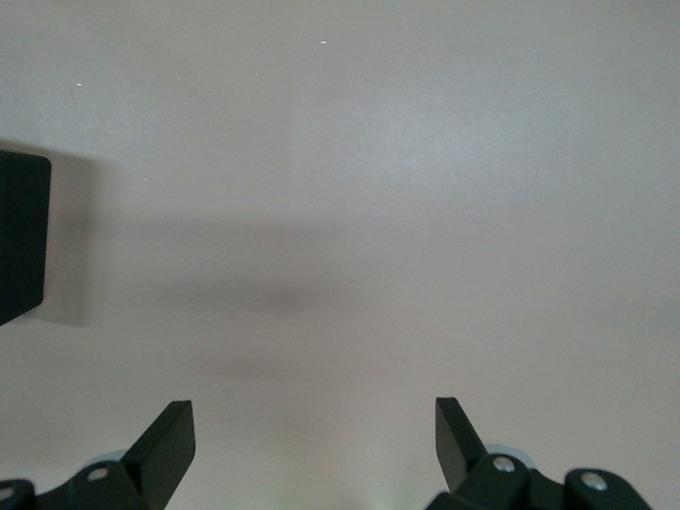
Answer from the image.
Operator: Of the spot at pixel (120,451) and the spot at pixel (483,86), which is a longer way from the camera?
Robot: The spot at pixel (120,451)
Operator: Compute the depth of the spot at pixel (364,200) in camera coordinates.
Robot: 567 millimetres
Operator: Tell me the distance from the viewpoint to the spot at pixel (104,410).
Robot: 645 millimetres
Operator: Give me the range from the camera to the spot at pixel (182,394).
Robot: 633 millimetres
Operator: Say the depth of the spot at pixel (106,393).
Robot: 639 millimetres
